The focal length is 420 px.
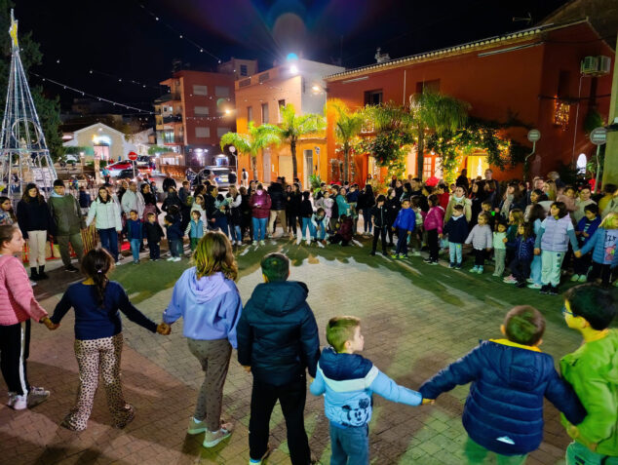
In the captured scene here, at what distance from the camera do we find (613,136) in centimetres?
1165

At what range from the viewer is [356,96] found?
23719 millimetres

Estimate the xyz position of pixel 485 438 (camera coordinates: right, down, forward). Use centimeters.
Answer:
(109, 126, 259)

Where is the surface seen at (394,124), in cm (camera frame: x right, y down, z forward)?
(394, -500, 1948)

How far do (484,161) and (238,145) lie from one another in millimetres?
18209

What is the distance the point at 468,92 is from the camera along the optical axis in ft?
60.0

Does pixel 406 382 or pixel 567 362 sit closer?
pixel 567 362

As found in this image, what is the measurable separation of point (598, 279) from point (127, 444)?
805 centimetres

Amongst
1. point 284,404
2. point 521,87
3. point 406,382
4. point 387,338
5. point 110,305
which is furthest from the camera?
point 521,87

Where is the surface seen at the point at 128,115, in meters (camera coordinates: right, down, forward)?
(-28.96, -18.73, 67.56)

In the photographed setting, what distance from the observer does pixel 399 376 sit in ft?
16.5

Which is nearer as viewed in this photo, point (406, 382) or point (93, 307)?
point (93, 307)

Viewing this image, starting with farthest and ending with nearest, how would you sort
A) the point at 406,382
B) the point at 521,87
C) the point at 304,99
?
the point at 304,99 → the point at 521,87 → the point at 406,382

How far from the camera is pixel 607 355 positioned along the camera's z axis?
7.97 ft

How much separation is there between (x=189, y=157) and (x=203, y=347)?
48.3m

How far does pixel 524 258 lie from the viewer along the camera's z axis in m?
8.29

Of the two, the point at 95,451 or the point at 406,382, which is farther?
the point at 406,382

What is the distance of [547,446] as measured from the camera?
380 centimetres

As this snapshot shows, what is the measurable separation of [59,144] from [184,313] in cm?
2345

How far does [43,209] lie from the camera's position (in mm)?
8781

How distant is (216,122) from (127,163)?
12582mm

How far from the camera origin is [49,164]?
52.3 ft

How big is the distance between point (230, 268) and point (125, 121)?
236ft
